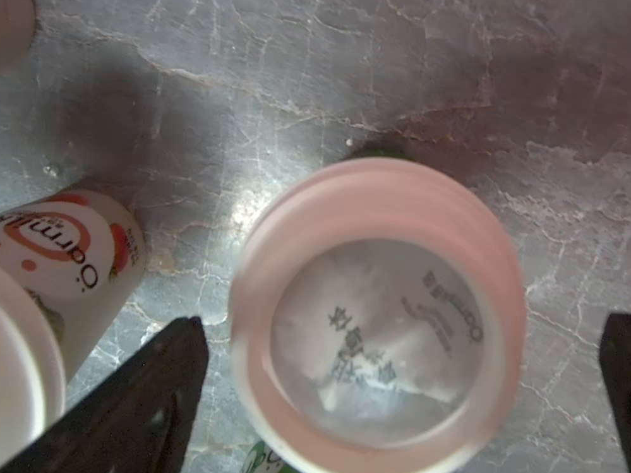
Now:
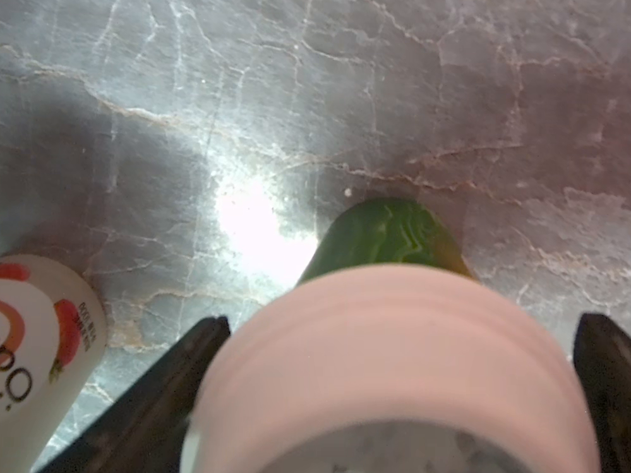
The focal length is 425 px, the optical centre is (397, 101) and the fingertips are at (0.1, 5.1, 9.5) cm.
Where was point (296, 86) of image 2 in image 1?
[308, 53]
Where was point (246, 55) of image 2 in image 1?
[268, 27]
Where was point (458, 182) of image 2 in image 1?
[439, 135]
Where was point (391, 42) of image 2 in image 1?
[386, 19]
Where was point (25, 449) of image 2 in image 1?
[93, 326]
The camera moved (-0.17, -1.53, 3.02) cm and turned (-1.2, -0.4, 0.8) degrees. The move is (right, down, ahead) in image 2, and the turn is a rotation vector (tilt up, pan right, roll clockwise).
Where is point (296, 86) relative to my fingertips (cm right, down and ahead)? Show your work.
Same point in image 1: (308, 53)
Lens distortion: small, but non-square pixels can throw off triangulation
Depth by eye ≈ 13.0 cm
Right of the camera = (x - centre x) × depth / focal length = (296 - 397) × 13.0 / 425 = -3.1 cm
Down from the camera = (y - centre y) × depth / focal length = (86 - 101) × 13.0 / 425 = -0.5 cm
From the fingertips = (right, down, depth) - fingertips = (-3.1, -0.5, 13.0) - (0.1, 5.1, 9.5) = (-3.2, -5.6, 3.5) cm
Is that point where the fingertips would close? no
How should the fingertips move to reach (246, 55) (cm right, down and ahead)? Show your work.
Same point in image 1: (268, 27)
Lens distortion: small, but non-square pixels can throw off triangulation
Depth by eye ≈ 12.8 cm
Right of the camera = (x - centre x) × depth / focal length = (246 - 397) × 12.8 / 425 = -4.5 cm
Down from the camera = (y - centre y) × depth / focal length = (55 - 101) × 12.8 / 425 = -1.4 cm
From the fingertips = (right, down, depth) - fingertips = (-4.5, -1.4, 12.8) - (0.1, 5.1, 9.5) = (-4.6, -6.5, 3.3) cm
Is that point where the fingertips would close? no
